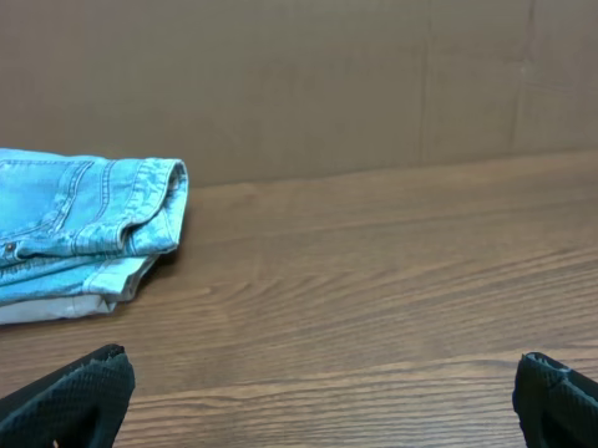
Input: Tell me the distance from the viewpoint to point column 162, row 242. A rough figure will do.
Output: 41 cm
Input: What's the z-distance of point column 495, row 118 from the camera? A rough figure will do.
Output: 59 cm
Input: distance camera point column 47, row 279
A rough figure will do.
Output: 37 cm
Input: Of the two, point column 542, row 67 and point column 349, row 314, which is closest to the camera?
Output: point column 349, row 314
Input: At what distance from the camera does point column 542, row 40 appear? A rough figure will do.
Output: 54 cm
